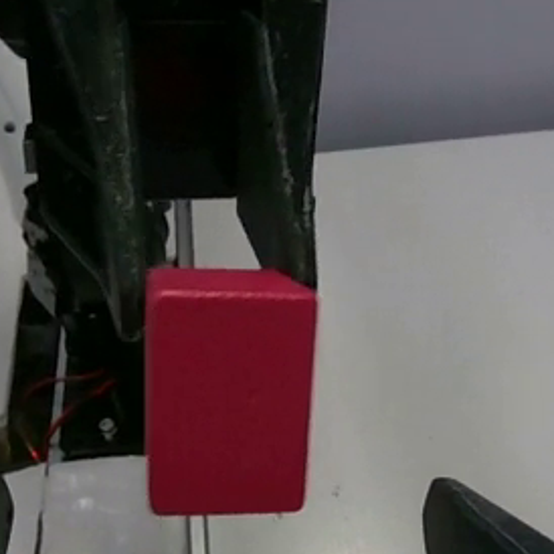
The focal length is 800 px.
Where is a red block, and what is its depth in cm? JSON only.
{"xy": [229, 332], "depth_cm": 13.9}
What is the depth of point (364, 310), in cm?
61.5
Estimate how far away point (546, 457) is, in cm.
51.1
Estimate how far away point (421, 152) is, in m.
0.75
